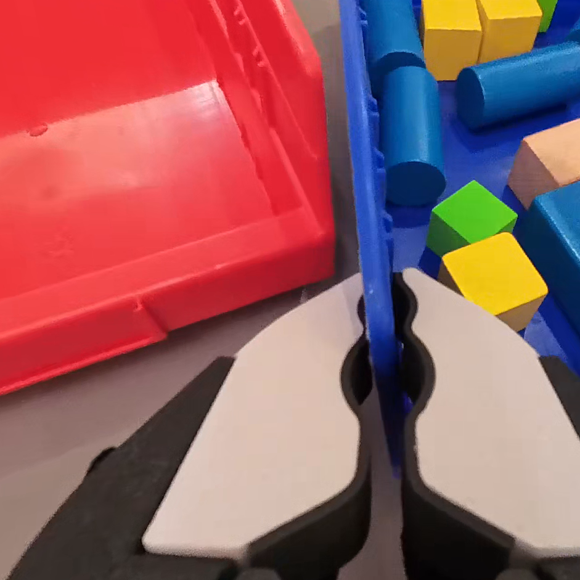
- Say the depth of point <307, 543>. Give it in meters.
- 0.066 m
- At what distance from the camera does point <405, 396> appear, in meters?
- 0.114 m
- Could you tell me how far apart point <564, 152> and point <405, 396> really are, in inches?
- 5.8 in
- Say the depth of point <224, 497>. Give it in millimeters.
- 71 mm
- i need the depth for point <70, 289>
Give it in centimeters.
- 16.8 cm
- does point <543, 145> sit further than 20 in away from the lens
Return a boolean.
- false
